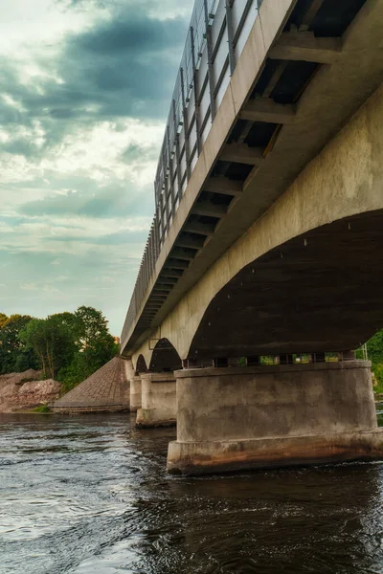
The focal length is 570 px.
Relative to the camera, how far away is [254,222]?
559 inches

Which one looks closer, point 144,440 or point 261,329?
point 261,329

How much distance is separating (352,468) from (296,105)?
1611cm

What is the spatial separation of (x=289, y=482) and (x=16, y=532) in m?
8.81

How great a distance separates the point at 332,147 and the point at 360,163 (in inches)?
48.2

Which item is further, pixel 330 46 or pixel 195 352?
pixel 195 352

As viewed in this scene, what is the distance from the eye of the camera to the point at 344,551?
11.9 meters

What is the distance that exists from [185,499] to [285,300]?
6938 millimetres

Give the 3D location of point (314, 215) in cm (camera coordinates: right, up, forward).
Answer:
(214, 124, 1000)

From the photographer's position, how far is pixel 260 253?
1352 cm

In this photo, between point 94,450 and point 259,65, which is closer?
point 259,65

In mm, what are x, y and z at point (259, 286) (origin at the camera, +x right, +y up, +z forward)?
(2009, 14, 16844)

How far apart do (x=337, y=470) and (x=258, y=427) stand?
11.1 feet

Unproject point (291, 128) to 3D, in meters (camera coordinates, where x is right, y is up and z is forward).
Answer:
(1.56, 2.48, 8.97)

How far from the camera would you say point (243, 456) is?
21.5 m

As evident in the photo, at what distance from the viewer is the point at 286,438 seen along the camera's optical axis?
22.2 m

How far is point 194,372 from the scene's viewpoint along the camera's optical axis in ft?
76.0

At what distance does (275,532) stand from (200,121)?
386 inches

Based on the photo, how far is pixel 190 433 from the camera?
2216 cm

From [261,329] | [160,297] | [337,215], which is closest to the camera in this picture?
[337,215]

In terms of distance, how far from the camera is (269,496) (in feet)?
55.6

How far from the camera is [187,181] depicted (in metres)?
15.4

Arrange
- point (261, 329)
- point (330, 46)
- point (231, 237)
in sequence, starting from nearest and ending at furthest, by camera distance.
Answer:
point (330, 46)
point (231, 237)
point (261, 329)
